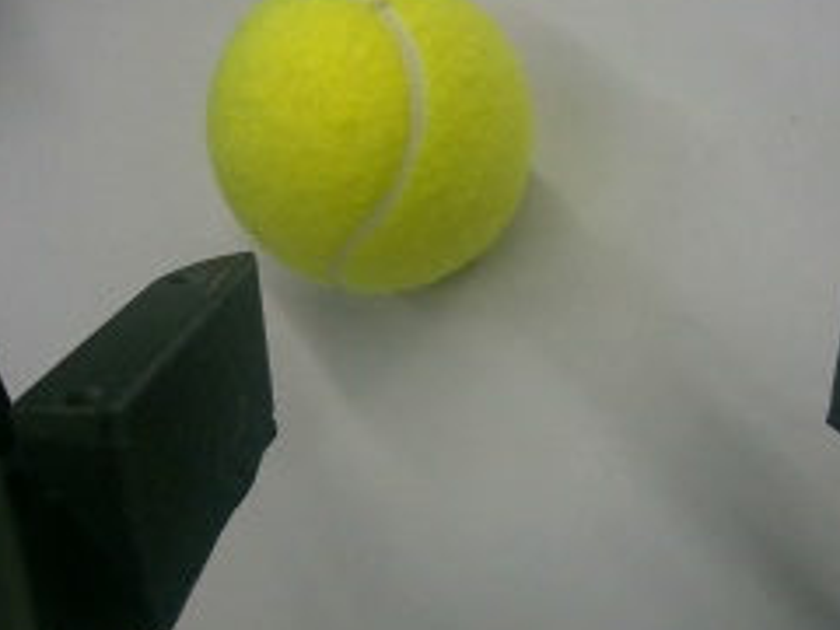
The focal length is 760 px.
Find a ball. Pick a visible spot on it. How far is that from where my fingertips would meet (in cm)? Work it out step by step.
Where the fingertips would meet: pixel (559, 355), depth ≈ 11.2 cm
Ball: pixel (372, 127), depth ≈ 12.9 cm
Forward = object depth - fingertip depth = 12.9 - 11.2 = 1.7 cm
Right of the fingertips ≈ -3.0 cm
Down from the fingertips ≈ -3.8 cm
Straight-line distance = √(forward² + right² + down²) = √(1.7² + (-3.0)² + (-3.8)²) = 5.1 cm
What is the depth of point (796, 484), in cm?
13.8
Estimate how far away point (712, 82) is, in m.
0.179
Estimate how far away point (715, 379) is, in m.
0.150
